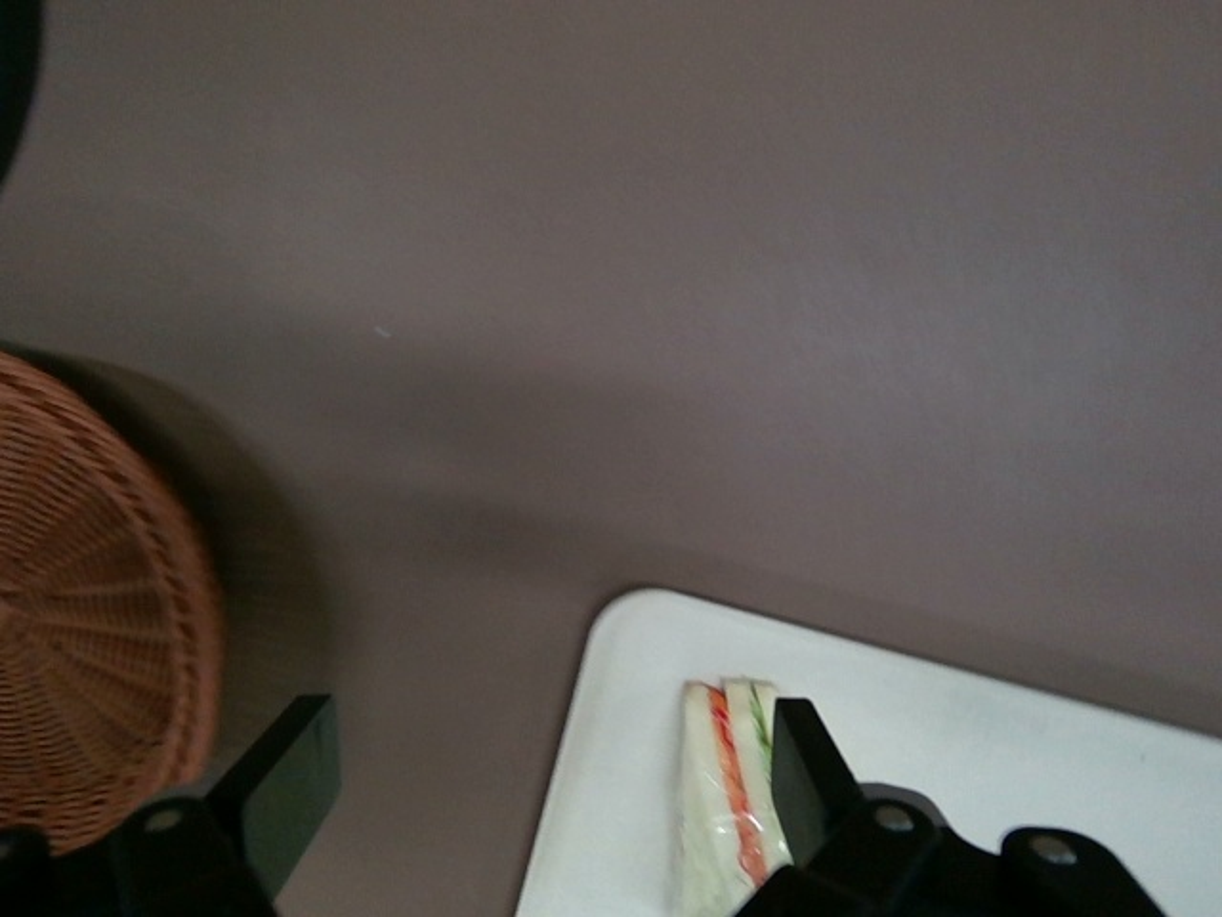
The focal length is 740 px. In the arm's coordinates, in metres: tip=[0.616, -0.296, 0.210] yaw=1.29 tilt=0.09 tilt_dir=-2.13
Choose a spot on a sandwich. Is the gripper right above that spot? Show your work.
Sandwich: pixel (730, 795)
Where the gripper would land: (625, 514)
Error right in the image ≈ 0.054 m
Error up in the image ≈ -0.146 m
Image right, in the arm's axes = (cos(yaw), sin(yaw)) = (cos(1.29), sin(1.29)) = (0.277, 0.961)
Image up, in the arm's axes = (-sin(yaw), cos(yaw)) = (-0.961, 0.277)
Move = error right × image right + error up × image up = 0.054 × (0.277, 0.961) + (-0.146) × (-0.961, 0.277) = (0.155, 0.011) m
Target = tip + move = (0.616, -0.296) + (0.155, 0.011) = (0.771, -0.285) m
Length of the move = √(0.155² + 0.011²) = 0.155 m
Lined up (within 0.02 m)? 0.155 ≥ 0.02, so no
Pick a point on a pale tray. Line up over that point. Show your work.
Pale tray: pixel (631, 688)
Where the gripper would land: (625, 514)
Error right in the image ≈ 0.002 m
Error up in the image ≈ -0.090 m
Image right, in the arm's axes = (cos(yaw), sin(yaw)) = (cos(1.29), sin(1.29)) = (0.277, 0.961)
Image up, in the arm's axes = (-sin(yaw), cos(yaw)) = (-0.961, 0.277)
Move = error right × image right + error up × image up = 0.002 × (0.277, 0.961) + (-0.090) × (-0.961, 0.277) = (0.087, -0.023) m
Target = tip + move = (0.616, -0.296) + (0.087, -0.023) = (0.703, -0.319) m
Length of the move = √(0.087² + (-0.023)²) = 0.090 m
Lined up to begin with (within 0.02 m)? 0.090 ≥ 0.02, so no
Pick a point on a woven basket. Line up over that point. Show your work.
Woven basket: pixel (86, 610)
Where the gripper would land: (625, 514)
Error right in the image ≈ -0.276 m
Error up in the image ≈ -0.048 m
Image right, in the arm's axes = (cos(yaw), sin(yaw)) = (cos(1.29), sin(1.29)) = (0.277, 0.961)
Image up, in the arm's axes = (-sin(yaw), cos(yaw)) = (-0.961, 0.277)
Move = error right × image right + error up × image up = -0.276 × (0.277, 0.961) + (-0.048) × (-0.961, 0.277) = (-0.030, -0.279) m
Target = tip + move = (0.616, -0.296) + (-0.030, -0.279) = (0.586, -0.575) m
Length of the move = √((-0.030)² + (-0.279)²) = 0.281 m
Lined up to begin with (within 0.02 m)? 0.281 ≥ 0.02, so no
